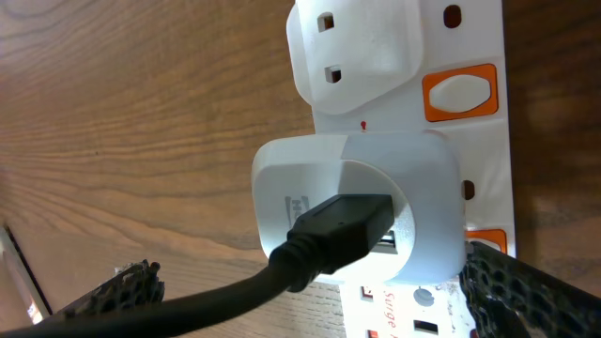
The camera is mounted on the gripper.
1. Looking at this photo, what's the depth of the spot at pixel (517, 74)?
It's 10.4cm away.
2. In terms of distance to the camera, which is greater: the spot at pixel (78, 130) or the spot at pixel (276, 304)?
The spot at pixel (78, 130).
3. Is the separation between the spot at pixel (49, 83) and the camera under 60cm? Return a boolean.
true
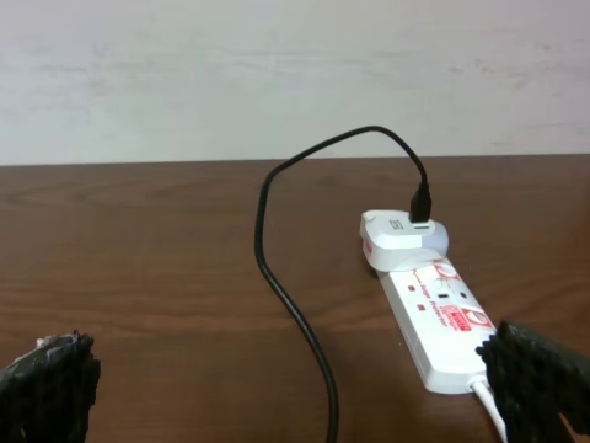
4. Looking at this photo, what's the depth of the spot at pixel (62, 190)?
It's 52.4cm away.
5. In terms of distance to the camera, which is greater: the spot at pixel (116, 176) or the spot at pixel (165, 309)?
The spot at pixel (116, 176).
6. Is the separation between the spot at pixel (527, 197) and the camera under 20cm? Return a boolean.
false
